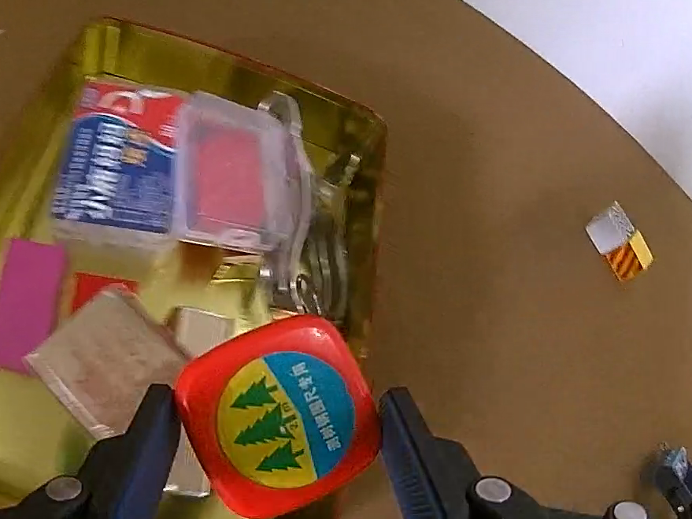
Tearing strips off a print of this image starting at its bottom, which of the magenta card at pixel [27, 305] or the blue-and-white pack is torn away first?
The magenta card.
Suppose a camera move to centre the magenta card at pixel [27, 305] is too small. Which side of centre will the magenta card at pixel [27, 305] still be on, left or right?
Left.
In a mirrored copy of the camera image, which side of the magenta card at pixel [27, 305] would the red square tape measure appear on: right or left?
Left.
Would the NumPy slice img[:, img.shape[1] // 2:] include the blue-and-white pack?
No.
If the arm swaps the places of the blue-and-white pack and the red square tape measure, which way does the blue-and-white pack travel in the image, right or left?
Right.
Suppose you list the objects from nearest to farthest relative to the camera. Is the blue-and-white pack listed later than the red square tape measure?
Yes.
